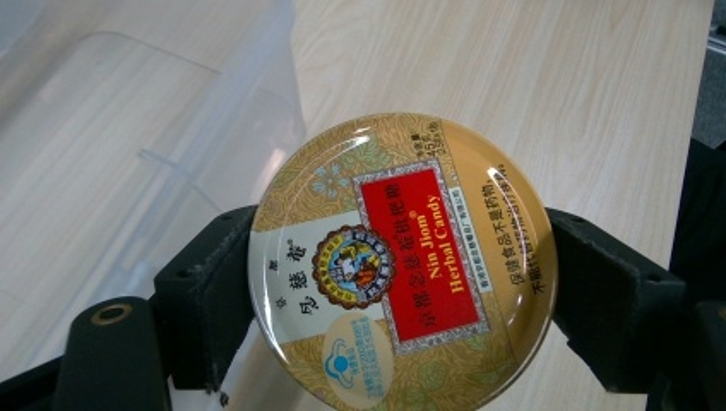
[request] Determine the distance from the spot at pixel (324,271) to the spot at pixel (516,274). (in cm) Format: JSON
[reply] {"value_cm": 4.1}
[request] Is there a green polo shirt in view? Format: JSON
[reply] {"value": false}
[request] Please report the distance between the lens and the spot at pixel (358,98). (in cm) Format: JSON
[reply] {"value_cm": 24.6}
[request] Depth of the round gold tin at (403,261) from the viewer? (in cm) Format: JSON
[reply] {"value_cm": 7.9}
